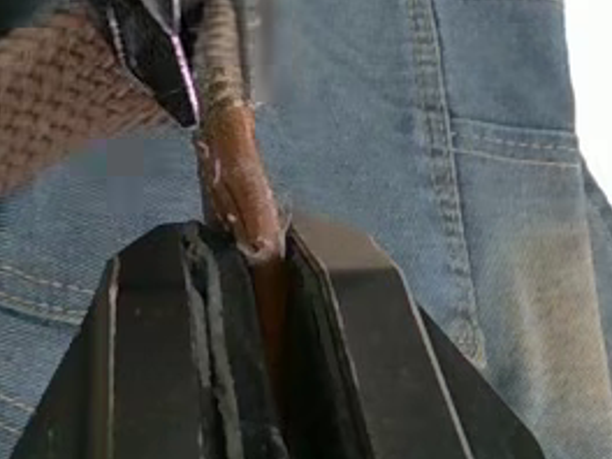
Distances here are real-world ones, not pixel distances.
Please determine how far apart point (388, 52) and point (68, 35) are. 21.0 centimeters.
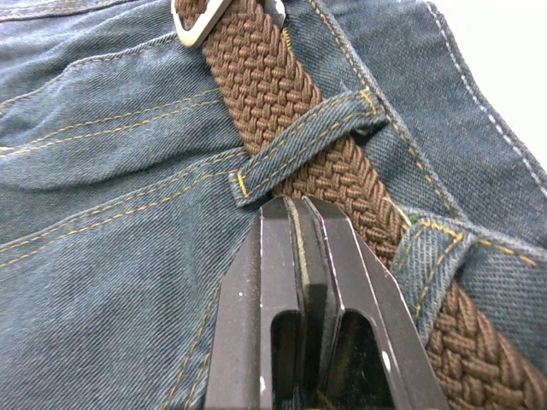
Please determine how far apart point (401, 91) and point (332, 116) are. 2.8 centimeters.
